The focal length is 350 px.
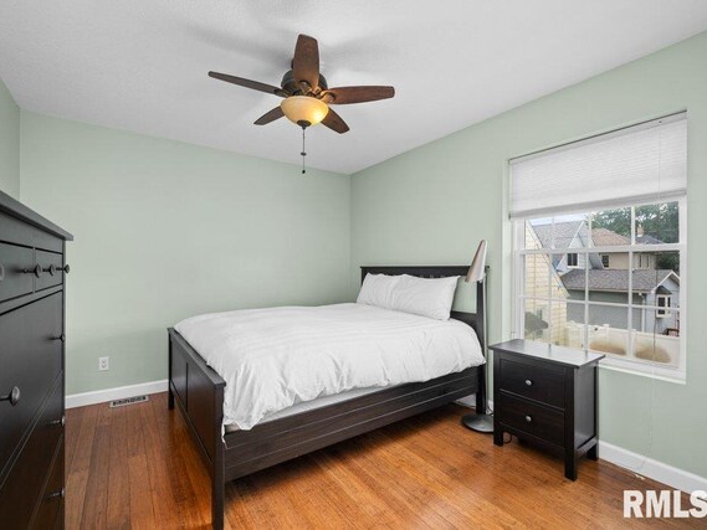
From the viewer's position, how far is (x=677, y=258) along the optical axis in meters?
2.19

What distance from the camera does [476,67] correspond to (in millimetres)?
2336

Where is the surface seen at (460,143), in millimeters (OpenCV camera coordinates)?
(1003, -1149, 3360)

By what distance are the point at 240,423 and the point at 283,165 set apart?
327 cm

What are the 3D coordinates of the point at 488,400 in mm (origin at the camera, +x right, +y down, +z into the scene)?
(1176, 1182, 3110)

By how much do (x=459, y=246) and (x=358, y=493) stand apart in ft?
7.33

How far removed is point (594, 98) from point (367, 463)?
288 centimetres

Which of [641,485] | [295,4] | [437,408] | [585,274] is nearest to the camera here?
[295,4]

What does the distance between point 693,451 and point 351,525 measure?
1.97 meters

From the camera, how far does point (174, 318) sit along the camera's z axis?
3.54 metres

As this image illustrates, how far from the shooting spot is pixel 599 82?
2430mm

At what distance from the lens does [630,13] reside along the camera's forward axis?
6.12 feet

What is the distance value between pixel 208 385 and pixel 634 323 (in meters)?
2.68

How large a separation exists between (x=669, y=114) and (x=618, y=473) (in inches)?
86.6

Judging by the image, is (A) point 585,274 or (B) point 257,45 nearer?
(B) point 257,45

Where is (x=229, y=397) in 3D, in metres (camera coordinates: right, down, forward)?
(-0.62, 0.67, 1.75)

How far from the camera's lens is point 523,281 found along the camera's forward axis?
3.01 meters

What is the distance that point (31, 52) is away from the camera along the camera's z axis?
2.10m

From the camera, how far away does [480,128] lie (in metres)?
3.18

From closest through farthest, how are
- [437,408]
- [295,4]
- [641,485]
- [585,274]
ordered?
[295,4], [641,485], [585,274], [437,408]

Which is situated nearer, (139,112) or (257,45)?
(257,45)

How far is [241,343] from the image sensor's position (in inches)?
80.3

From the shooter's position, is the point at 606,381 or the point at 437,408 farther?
the point at 437,408
